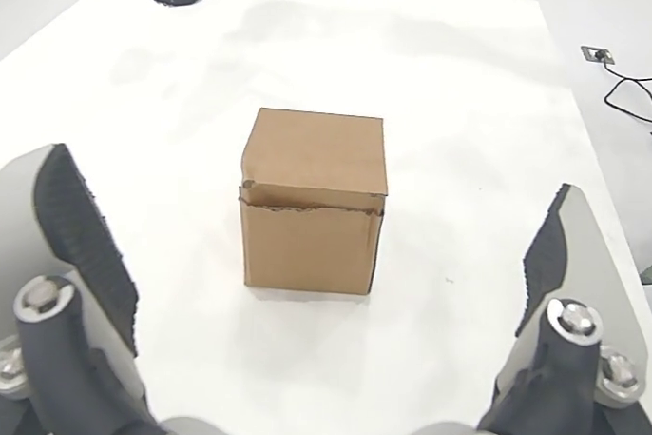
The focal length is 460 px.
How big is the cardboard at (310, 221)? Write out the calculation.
True span ≈ 10.9 cm
Edges: (305, 290), (319, 113)
Apparent span = √((319 - 305)² + (290 - 113)²) = 178 px
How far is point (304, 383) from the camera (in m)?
0.245
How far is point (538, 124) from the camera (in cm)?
42.4
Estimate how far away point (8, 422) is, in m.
0.074
